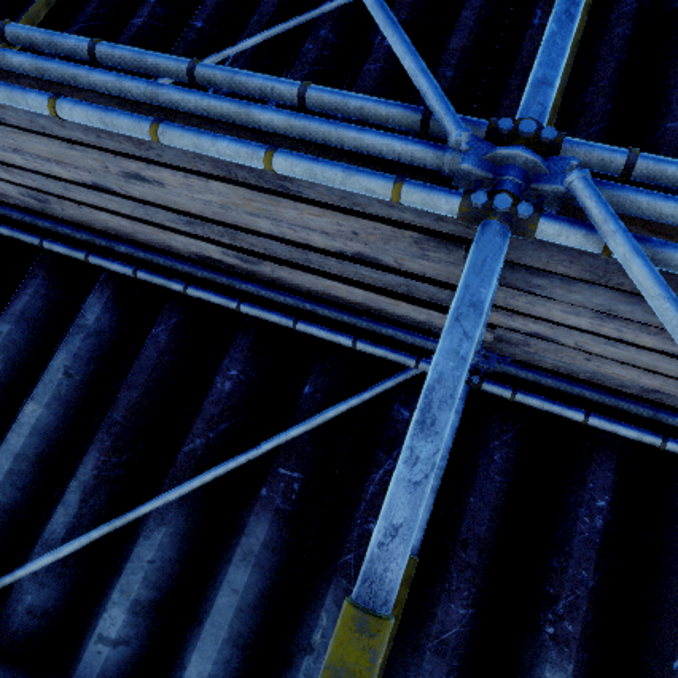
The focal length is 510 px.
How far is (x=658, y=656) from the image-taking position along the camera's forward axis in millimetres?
2173

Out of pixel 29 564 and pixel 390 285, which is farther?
pixel 29 564

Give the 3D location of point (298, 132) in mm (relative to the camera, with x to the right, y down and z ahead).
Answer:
(-103, -549, 1341)

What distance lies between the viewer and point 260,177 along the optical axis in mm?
1797

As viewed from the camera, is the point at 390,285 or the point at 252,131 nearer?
the point at 252,131

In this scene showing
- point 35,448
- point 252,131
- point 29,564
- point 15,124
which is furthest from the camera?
point 35,448

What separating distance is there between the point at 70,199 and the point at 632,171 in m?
2.70

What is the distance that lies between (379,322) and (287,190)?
1.09 m

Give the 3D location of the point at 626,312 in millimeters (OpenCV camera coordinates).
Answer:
(967, -90, 1637)

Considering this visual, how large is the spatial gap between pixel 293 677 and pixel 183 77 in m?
2.48

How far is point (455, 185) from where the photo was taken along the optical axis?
1.32 m

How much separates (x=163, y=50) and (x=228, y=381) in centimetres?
292

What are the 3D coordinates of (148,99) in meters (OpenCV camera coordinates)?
(-0.54, -0.69, 1.48)

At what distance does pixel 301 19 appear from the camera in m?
3.67

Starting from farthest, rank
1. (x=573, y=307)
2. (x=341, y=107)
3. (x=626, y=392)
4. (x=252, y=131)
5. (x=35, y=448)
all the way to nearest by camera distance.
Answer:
1. (x=35, y=448)
2. (x=626, y=392)
3. (x=573, y=307)
4. (x=252, y=131)
5. (x=341, y=107)

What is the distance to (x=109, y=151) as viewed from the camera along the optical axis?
209cm

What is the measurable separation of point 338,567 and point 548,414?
1328 millimetres

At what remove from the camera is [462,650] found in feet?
7.60

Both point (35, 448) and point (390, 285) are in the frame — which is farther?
point (35, 448)

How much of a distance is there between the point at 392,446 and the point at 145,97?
1881 mm

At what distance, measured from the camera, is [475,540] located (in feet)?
7.91

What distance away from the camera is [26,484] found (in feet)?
9.86

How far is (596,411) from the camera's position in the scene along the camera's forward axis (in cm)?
252
